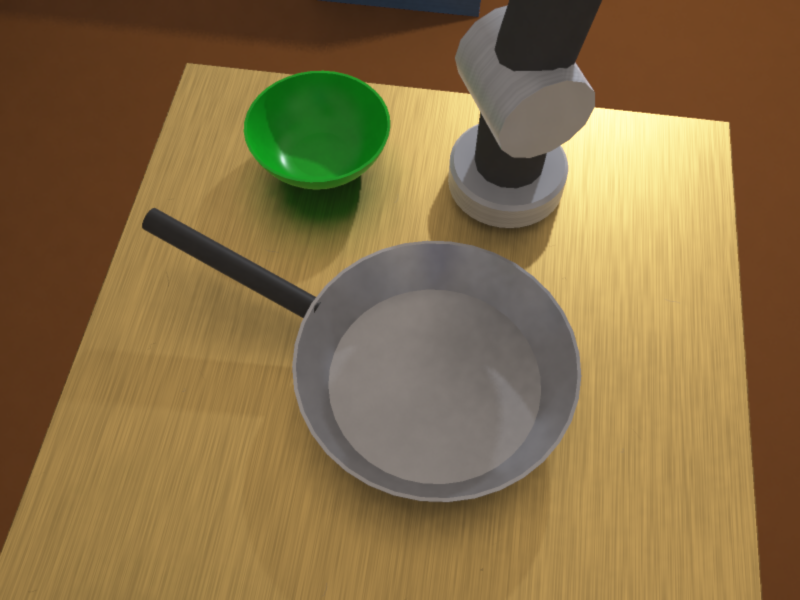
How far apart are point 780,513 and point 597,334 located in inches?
41.46

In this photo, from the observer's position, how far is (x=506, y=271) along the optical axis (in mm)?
747

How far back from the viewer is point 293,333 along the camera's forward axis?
2.487ft

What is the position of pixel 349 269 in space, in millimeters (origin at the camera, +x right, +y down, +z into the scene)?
(-45, -27, 739)

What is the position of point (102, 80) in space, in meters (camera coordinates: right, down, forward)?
(-0.762, -0.563, 2.137)

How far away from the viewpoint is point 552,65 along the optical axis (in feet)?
2.184

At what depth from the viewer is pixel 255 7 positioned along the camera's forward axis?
2274 millimetres

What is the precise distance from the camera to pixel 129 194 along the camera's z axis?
195.5cm

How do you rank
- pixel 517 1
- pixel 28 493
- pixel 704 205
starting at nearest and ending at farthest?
pixel 517 1 → pixel 28 493 → pixel 704 205

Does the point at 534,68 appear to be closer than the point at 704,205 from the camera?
Yes

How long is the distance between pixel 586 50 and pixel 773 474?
117.4cm

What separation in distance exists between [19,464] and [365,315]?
45.61 inches

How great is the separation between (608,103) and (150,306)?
5.281ft

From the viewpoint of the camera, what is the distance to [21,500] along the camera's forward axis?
26.78 inches

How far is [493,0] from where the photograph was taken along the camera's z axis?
229.0 centimetres

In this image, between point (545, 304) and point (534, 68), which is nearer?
point (534, 68)

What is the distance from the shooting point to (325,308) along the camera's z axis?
0.731m

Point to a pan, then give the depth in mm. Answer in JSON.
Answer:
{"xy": [421, 363], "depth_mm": 739}
